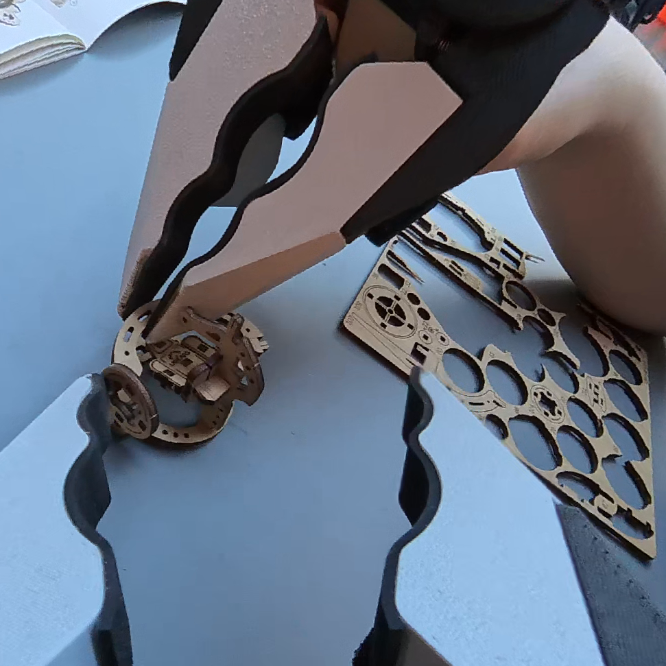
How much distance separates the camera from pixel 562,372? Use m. 0.325m.
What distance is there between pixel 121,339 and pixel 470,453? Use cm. 10.0cm.
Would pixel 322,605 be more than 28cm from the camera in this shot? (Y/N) N.
